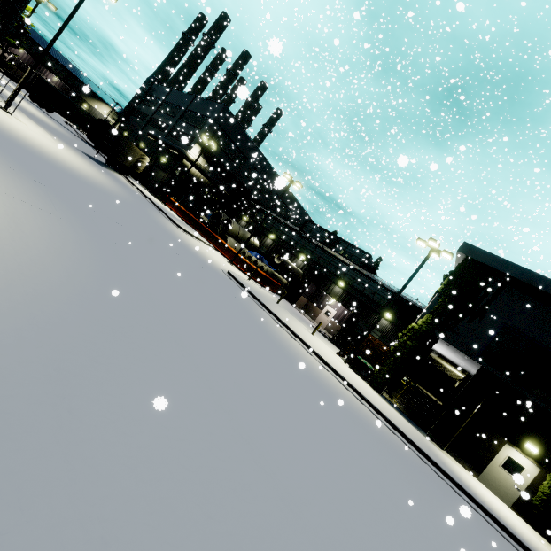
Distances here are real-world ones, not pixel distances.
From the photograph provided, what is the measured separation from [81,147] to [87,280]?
3437 centimetres

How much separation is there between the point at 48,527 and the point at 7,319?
107 inches

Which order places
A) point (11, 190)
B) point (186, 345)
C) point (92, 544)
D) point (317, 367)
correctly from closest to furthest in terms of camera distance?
point (92, 544) → point (186, 345) → point (11, 190) → point (317, 367)

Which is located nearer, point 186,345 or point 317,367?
point 186,345

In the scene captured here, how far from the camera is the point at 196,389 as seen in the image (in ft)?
17.3

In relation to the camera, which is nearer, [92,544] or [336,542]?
[92,544]

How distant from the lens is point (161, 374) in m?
4.99

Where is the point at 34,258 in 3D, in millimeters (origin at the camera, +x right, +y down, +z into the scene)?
(-4703, -336, 5539)

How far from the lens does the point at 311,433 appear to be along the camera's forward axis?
6922 millimetres

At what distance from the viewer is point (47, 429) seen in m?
2.90

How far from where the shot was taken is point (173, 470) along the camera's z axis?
11.3ft

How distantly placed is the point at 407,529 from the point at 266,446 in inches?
150

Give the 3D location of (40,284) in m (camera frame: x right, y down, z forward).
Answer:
(-4.07, 0.16, 4.92)

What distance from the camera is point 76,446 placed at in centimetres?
294

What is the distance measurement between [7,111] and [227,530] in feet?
82.9

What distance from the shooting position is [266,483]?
4.33m

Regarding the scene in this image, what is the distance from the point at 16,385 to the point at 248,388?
179 inches

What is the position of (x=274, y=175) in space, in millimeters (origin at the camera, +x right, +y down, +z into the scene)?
(-219, -16977, 48316)

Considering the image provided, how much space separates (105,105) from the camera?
6632 cm

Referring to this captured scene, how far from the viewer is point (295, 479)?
4.89 metres

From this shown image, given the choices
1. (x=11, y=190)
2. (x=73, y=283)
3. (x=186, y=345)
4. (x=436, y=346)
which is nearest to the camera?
(x=73, y=283)

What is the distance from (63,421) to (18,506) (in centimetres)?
91

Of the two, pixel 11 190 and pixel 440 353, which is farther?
pixel 440 353
